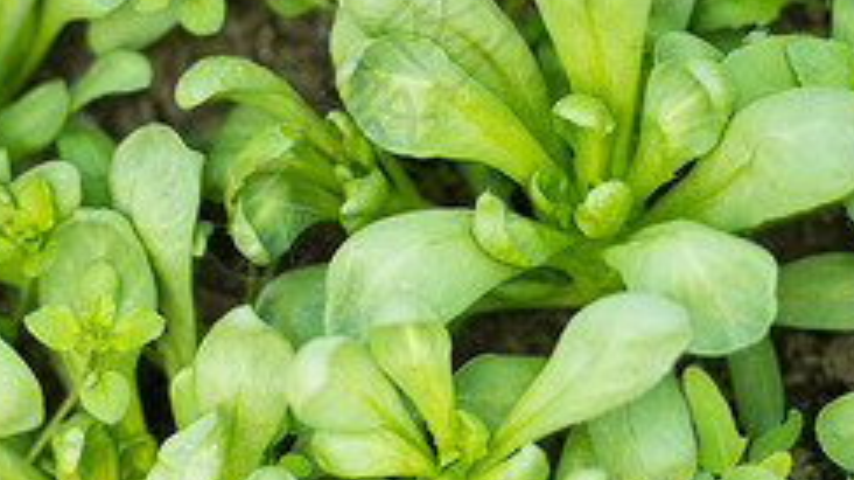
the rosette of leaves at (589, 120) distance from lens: 43.6 cm
